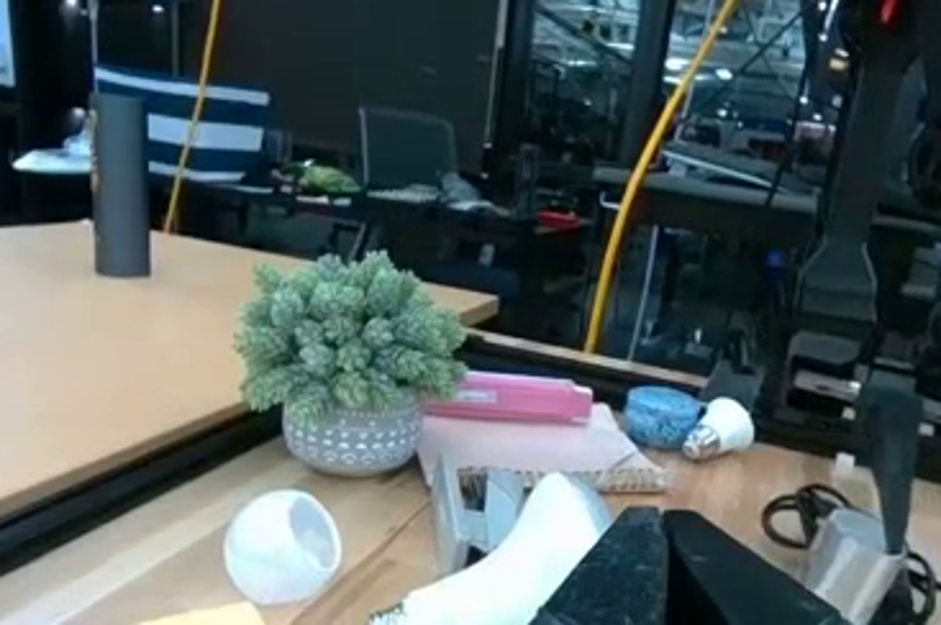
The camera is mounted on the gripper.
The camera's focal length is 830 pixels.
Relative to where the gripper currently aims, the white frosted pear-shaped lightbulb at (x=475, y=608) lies 53 mm to the left and 164 mm down.
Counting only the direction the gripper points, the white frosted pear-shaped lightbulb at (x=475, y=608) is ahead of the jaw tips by 230 mm.
